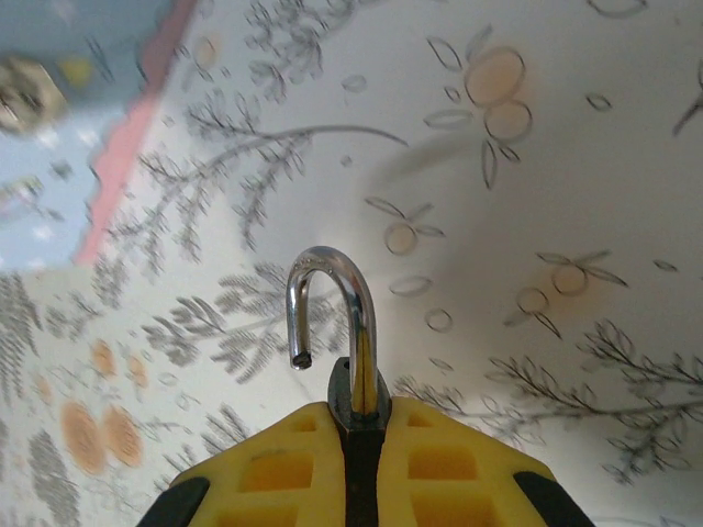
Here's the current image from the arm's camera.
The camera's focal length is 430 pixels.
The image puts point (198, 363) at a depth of 16.1 cm.
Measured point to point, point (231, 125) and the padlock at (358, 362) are 8.9 cm apart.
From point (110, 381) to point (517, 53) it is 20.9 cm.
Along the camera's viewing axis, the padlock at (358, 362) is 8.7 cm out.
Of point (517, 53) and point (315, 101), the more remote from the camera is point (315, 101).
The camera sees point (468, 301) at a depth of 10.3 cm.
